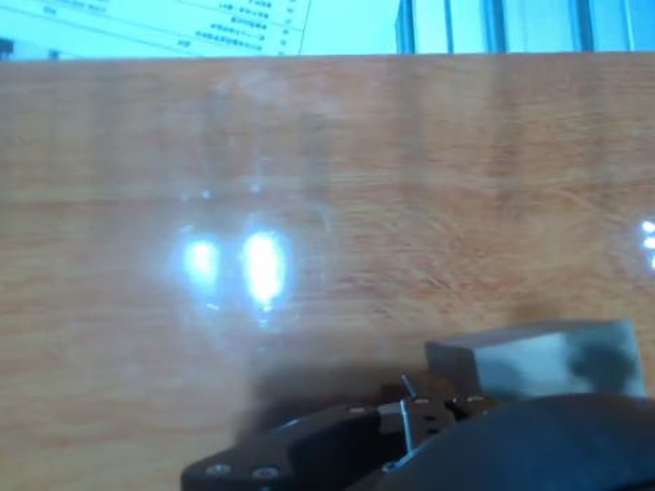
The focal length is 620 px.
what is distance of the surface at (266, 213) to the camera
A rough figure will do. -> 28 cm
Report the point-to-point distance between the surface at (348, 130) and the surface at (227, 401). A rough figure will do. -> 13 cm
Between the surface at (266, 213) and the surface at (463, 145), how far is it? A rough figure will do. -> 10 cm
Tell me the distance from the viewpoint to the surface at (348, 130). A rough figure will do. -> 29 cm
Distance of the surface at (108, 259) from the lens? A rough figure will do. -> 27 cm
